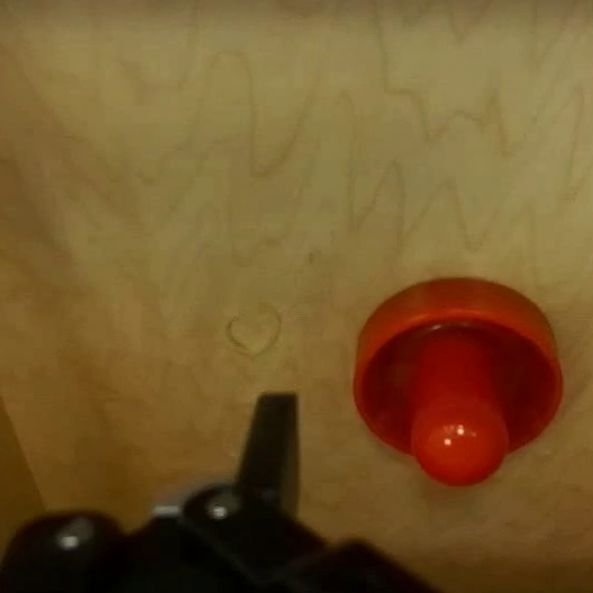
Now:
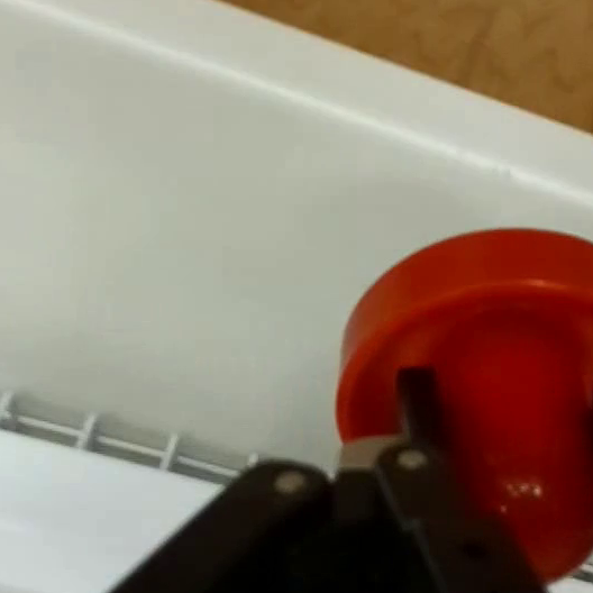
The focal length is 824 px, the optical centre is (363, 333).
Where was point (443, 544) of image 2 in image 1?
on the gripper
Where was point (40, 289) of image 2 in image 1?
out of view
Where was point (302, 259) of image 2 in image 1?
out of view
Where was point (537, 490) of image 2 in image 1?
moved
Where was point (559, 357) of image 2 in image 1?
moved
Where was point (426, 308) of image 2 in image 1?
moved
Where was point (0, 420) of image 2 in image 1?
out of view
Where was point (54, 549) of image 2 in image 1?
out of view
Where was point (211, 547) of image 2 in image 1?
on the gripper
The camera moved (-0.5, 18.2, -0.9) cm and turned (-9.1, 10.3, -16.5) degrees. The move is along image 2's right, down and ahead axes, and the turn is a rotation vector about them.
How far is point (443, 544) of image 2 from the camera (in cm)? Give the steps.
In image 1: it moves with the camera, so can't triangulate
Depth: about 9.9 cm
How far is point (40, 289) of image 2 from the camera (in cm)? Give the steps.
In image 1: out of view, so can't triangulate
Depth: about 31.2 cm
